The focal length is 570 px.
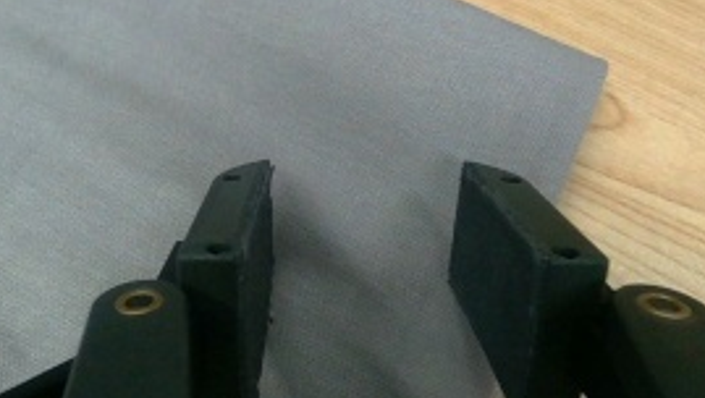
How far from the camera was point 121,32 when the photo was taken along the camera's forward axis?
0.121 meters

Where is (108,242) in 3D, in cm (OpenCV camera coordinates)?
(-4.3, 0.8, 9.6)

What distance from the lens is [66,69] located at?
116 mm

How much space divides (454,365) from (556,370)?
20 millimetres

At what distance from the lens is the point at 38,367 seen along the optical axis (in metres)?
0.088

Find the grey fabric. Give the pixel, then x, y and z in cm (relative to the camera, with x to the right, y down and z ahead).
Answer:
[79, 69], at (-5.8, -2.7, 11.6)

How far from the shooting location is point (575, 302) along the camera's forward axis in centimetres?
7.2

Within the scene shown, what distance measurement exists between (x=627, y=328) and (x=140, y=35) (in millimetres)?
107

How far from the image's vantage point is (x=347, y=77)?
0.387 feet

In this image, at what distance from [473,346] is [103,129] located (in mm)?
78

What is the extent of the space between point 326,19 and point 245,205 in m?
0.072

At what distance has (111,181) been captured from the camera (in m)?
0.101

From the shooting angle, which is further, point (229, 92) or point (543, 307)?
point (229, 92)

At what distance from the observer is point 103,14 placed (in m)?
0.124

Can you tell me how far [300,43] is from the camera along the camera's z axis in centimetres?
12.7

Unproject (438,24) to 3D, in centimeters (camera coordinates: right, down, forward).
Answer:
(2.0, -4.0, 13.3)

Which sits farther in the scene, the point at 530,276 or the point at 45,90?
the point at 45,90

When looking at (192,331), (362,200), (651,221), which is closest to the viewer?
(192,331)
